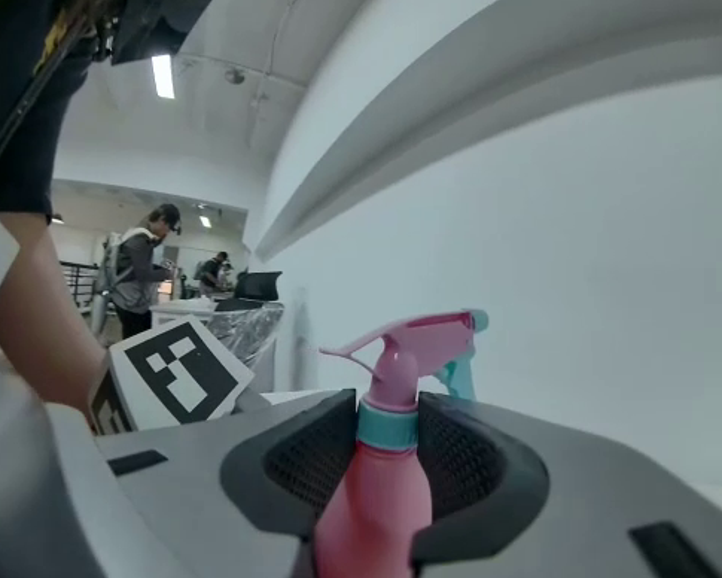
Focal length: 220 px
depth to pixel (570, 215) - 9.2 inches
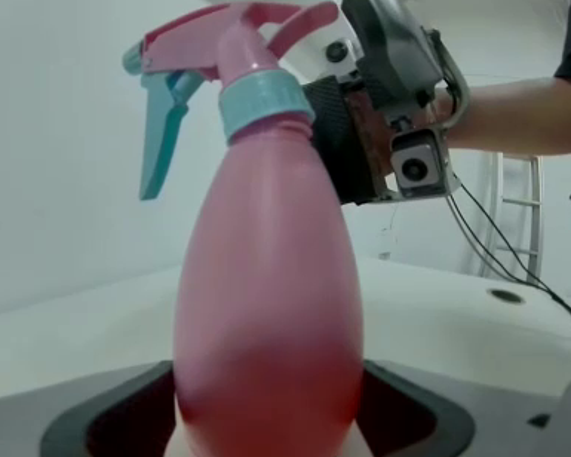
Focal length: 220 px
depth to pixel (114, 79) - 9.7 inches
